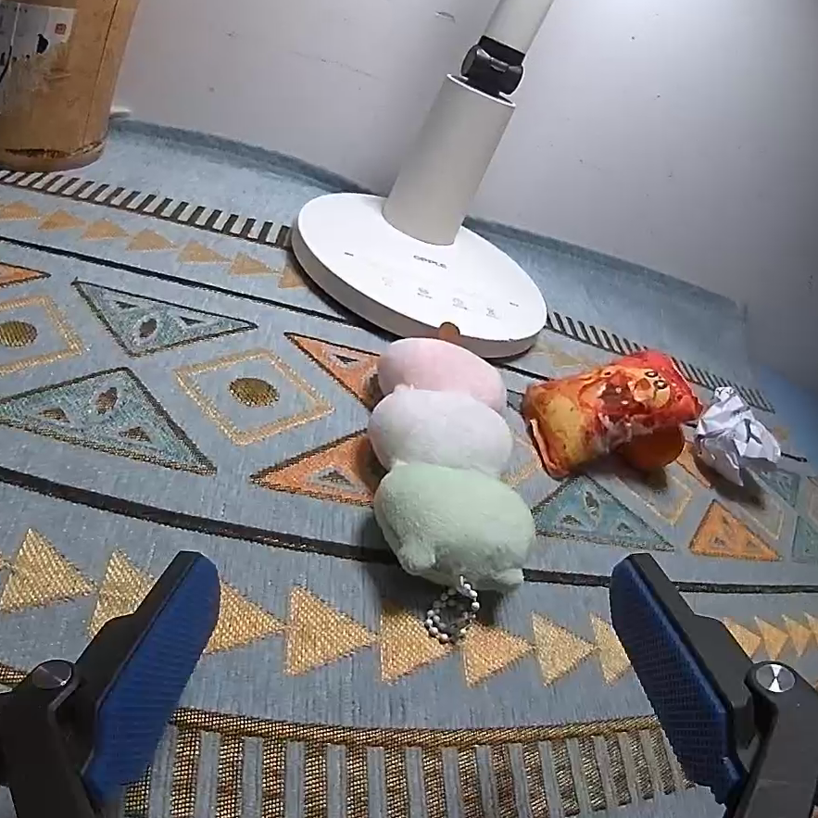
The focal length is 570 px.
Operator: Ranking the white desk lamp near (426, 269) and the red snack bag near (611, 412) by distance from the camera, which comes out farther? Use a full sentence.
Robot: From the camera's viewpoint, the farther of the white desk lamp near (426, 269) and the red snack bag near (611, 412) is the white desk lamp.
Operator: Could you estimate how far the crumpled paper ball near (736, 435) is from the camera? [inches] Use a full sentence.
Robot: The camera is separated from the crumpled paper ball near (736, 435) by 11.2 in.
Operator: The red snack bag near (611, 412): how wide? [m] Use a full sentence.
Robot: A gripper closing on the red snack bag near (611, 412) needs an opening of about 0.039 m.
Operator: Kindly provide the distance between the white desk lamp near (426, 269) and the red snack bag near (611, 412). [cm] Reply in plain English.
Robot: Straight-line distance, the white desk lamp near (426, 269) to the red snack bag near (611, 412): 13.2 cm.
